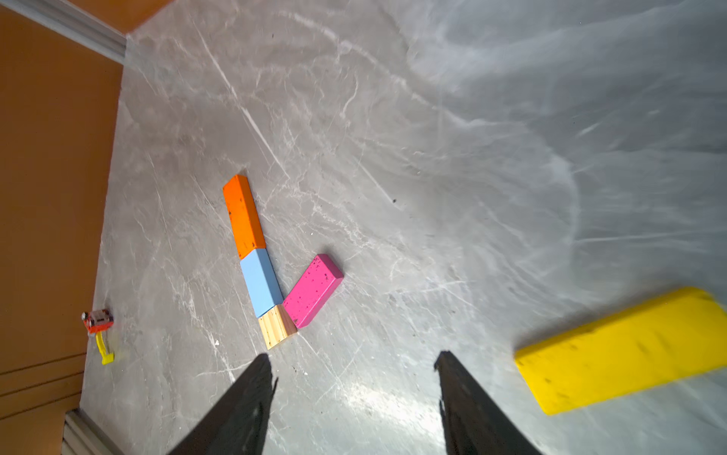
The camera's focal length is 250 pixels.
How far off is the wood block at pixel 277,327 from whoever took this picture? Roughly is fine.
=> 10in or so.
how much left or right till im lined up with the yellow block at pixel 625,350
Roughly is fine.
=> My estimate is 5in to the right.
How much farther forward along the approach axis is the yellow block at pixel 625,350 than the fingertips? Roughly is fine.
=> Roughly 1in.
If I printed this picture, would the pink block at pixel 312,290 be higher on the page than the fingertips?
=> Yes.
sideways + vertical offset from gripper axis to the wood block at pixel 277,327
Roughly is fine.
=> Go 3in to the left and 4in down.
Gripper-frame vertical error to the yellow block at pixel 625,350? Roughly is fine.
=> Move the gripper 1in down.
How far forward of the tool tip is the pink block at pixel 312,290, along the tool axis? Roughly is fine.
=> Around 4in forward.
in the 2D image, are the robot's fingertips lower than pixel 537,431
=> No.
